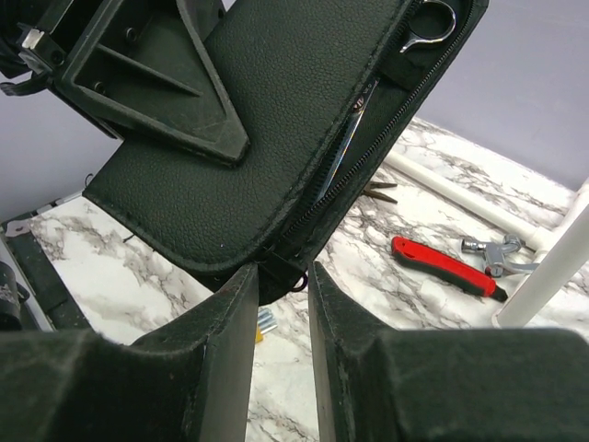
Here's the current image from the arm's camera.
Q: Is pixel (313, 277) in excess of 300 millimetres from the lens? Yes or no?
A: no
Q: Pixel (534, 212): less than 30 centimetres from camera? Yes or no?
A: no
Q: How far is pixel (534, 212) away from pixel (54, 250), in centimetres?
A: around 73.7 centimetres
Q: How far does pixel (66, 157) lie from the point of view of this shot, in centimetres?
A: around 59.0 centimetres
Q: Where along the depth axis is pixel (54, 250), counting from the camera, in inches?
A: around 19.9 inches
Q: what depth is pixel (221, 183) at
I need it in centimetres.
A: around 15.1 centimetres
